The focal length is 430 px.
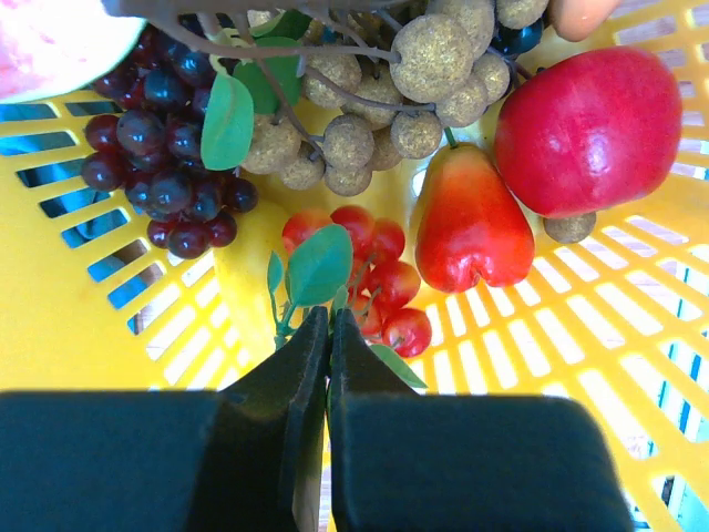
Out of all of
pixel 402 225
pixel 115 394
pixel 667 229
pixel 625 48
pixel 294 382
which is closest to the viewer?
pixel 115 394

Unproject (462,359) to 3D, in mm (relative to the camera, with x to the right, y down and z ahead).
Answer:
(56, 49, 218)

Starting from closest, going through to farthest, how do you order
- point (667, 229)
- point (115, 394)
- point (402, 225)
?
point (115, 394)
point (667, 229)
point (402, 225)

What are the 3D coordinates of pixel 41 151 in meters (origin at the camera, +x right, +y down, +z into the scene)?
(-0.140, -0.051, 0.193)

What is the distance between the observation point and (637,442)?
0.139 meters

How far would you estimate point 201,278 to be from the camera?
9.88 inches

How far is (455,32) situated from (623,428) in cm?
14.2

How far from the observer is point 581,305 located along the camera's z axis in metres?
0.207

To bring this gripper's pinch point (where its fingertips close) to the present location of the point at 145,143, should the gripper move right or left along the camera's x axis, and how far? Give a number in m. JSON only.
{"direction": "left", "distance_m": 0.076}

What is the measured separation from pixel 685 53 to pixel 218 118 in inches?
7.65

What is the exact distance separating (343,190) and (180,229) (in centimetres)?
7.8

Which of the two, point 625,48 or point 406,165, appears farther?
point 406,165

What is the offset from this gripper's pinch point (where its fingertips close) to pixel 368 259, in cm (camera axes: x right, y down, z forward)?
(1.5, -2.1, 6.0)

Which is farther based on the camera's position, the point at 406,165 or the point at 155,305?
the point at 406,165

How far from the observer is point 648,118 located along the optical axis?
17.6cm

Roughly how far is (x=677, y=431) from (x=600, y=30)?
190 millimetres

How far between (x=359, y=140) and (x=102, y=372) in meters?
0.143

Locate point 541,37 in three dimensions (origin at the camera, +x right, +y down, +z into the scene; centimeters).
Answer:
(9.2, -10.9, 20.6)

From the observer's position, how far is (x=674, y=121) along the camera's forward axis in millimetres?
181

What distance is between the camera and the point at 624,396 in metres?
0.154

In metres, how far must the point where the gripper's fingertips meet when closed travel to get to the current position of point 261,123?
0.074

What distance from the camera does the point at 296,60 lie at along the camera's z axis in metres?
0.140

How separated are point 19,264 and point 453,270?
0.192m

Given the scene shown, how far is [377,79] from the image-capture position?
0.536 ft

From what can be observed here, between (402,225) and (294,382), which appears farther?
(402,225)

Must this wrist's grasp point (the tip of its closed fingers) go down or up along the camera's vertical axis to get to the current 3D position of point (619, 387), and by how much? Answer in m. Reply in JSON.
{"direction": "down", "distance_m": 0.026}

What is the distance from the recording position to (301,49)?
0.123 metres
